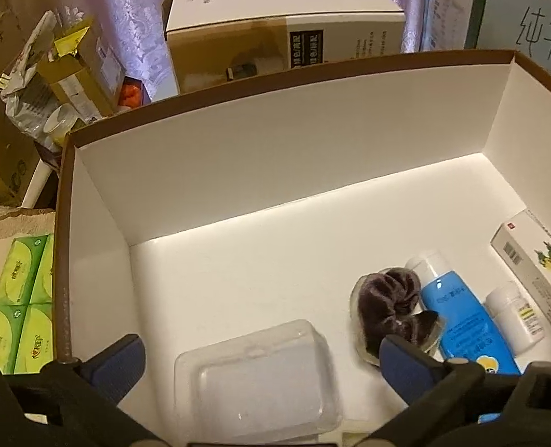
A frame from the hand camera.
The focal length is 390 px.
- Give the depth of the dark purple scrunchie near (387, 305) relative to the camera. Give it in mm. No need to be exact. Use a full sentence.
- The range from the camera to the dark purple scrunchie near (387, 305) is 206 mm.
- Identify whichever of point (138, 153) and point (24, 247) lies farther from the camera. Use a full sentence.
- In this photo, of point (138, 153) and point (24, 247), the more distant one is point (24, 247).
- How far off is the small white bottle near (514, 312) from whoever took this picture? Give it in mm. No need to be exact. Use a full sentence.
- The distance from the camera to the small white bottle near (514, 312) comes out to 213 mm.
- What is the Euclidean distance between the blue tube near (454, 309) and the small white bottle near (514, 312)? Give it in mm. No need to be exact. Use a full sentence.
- The distance separating the blue tube near (454, 309) and the small white bottle near (514, 312) is roughly 44 mm.
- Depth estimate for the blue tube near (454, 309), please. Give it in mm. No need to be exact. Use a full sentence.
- The camera is separated from the blue tube near (454, 309) by 222 mm.
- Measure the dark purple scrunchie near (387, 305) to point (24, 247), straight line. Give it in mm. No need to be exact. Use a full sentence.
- Going straight from the dark purple scrunchie near (387, 305) to point (24, 247) covers 573 mm.
